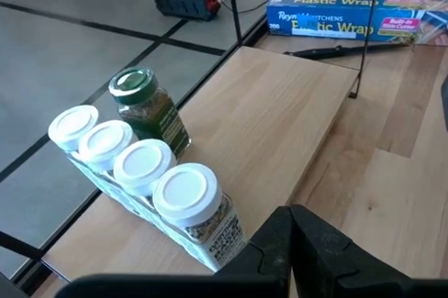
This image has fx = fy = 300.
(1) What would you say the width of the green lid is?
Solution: roughly 4.3 cm
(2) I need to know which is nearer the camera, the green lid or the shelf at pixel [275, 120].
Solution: the green lid
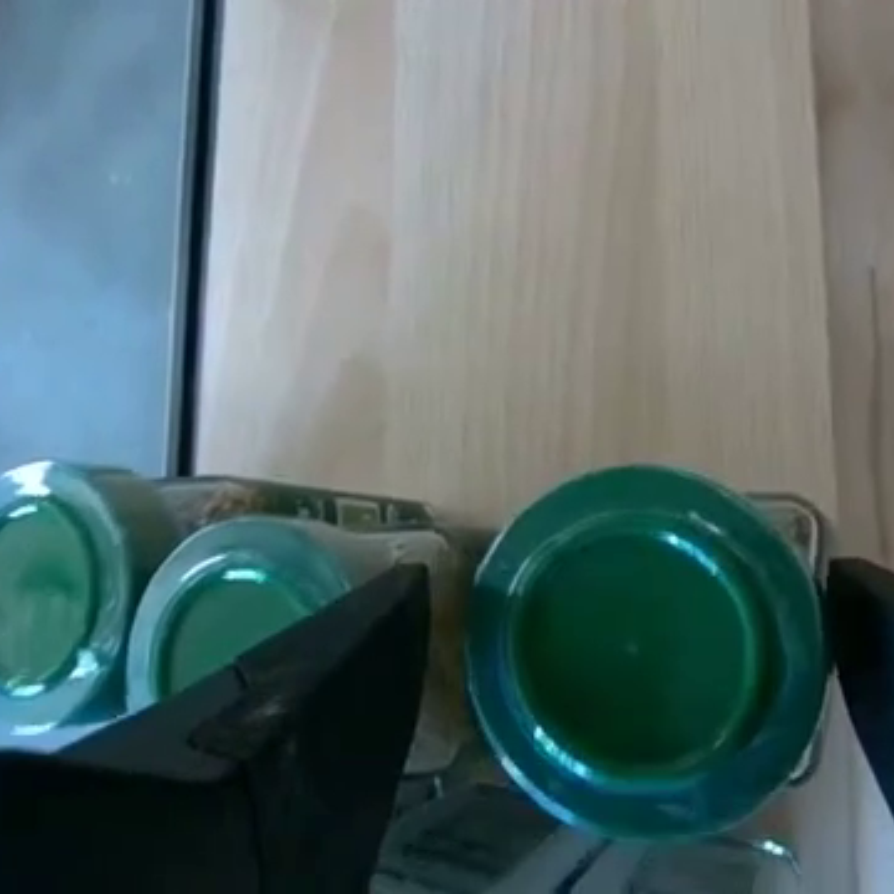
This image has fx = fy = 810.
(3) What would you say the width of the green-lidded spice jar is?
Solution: roughly 4.4 cm
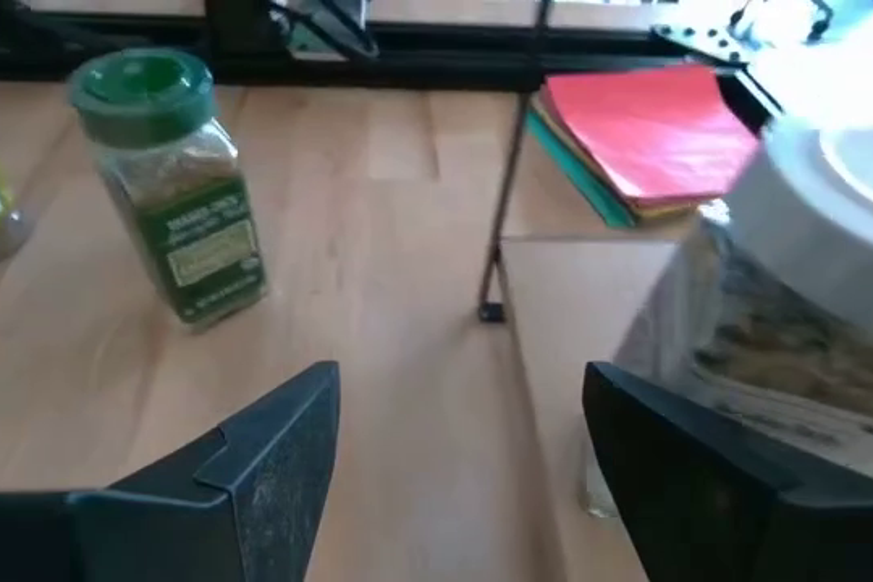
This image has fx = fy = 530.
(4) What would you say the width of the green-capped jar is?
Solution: roughly 4.4 cm
